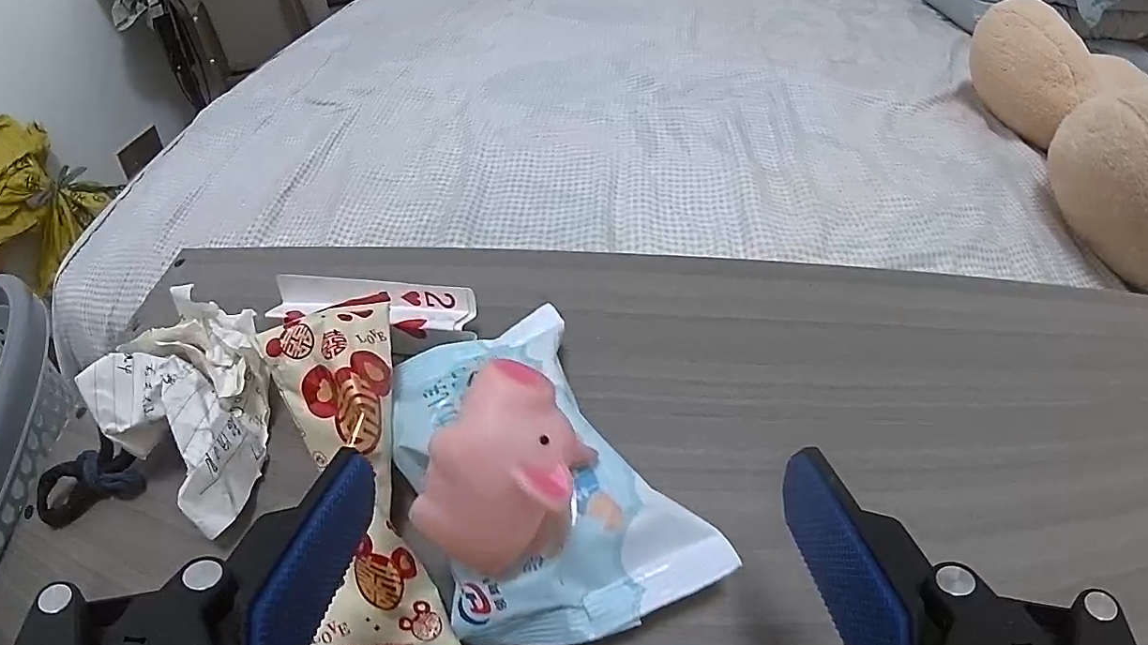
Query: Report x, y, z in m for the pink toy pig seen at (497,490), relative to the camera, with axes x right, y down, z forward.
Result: (-0.016, 0.035, 0.113)
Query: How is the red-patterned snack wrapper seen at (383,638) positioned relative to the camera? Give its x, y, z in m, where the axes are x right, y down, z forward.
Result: (-0.050, 0.084, 0.127)
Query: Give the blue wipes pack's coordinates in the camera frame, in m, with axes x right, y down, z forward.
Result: (0.013, 0.058, 0.133)
